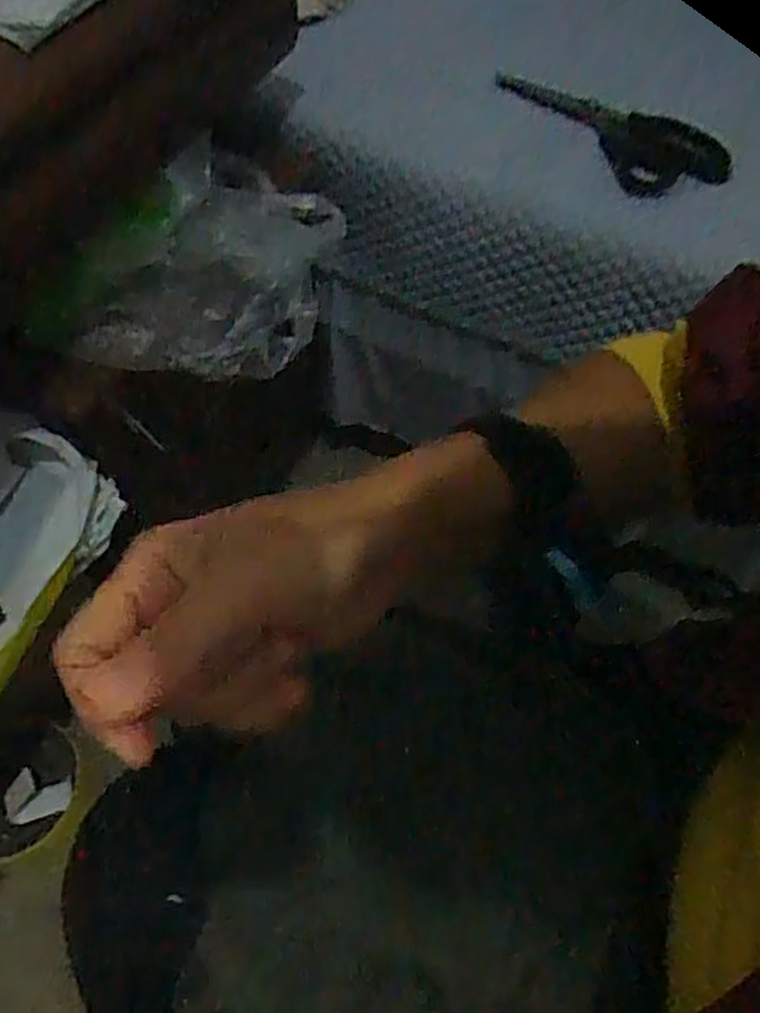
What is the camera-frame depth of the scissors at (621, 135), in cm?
70.5
